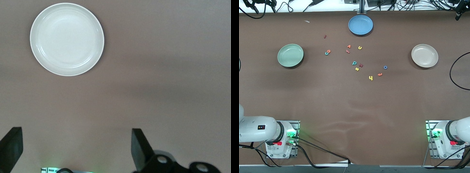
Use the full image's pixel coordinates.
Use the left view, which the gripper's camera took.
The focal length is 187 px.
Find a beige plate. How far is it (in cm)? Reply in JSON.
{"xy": [67, 39], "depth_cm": 51.7}
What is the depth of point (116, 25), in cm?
50.8
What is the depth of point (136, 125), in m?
0.599
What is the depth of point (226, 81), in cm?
54.9
